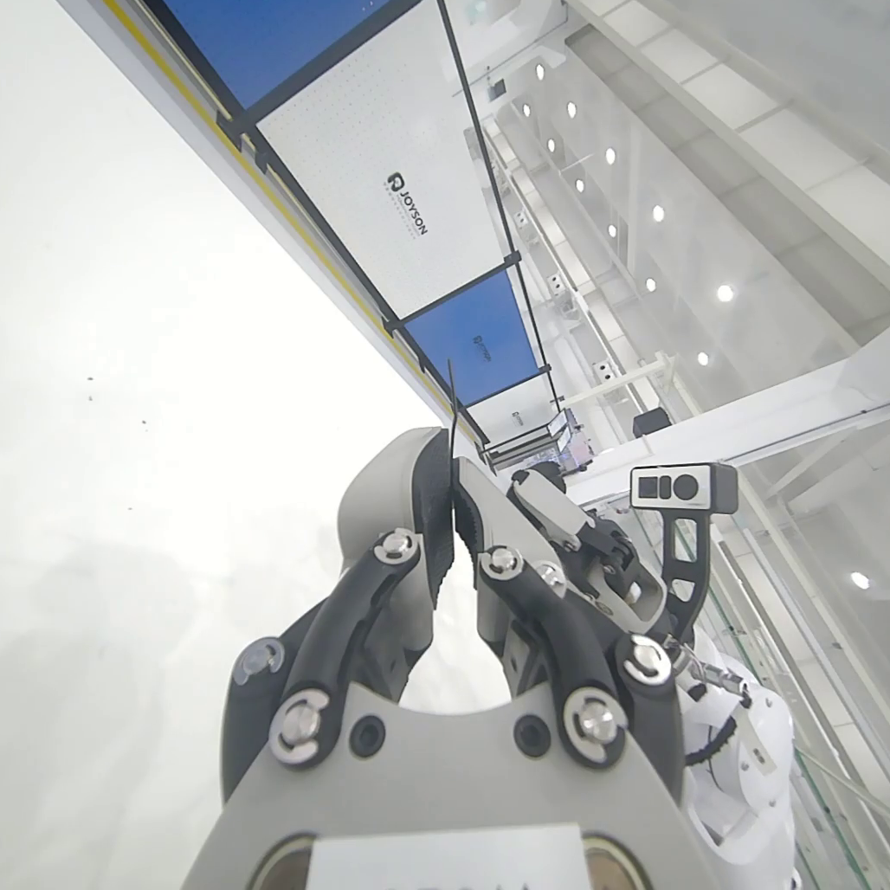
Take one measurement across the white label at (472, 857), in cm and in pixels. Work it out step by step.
Real size: about 3.3 cm
Edge pixels: (312, 857), (583, 857)
Apparent size = 583 - 312 = 271 px
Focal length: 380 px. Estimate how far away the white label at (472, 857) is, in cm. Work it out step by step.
Depth = focal length * real size / apparent size = 380 * 3.3 / 271 = 4.6 cm
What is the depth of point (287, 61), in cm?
161.1
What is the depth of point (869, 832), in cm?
364.5
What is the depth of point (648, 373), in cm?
470.2
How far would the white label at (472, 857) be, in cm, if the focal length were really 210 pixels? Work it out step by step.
Depth = focal length * real size / apparent size = 210 * 3.3 / 271 = 2.6 cm
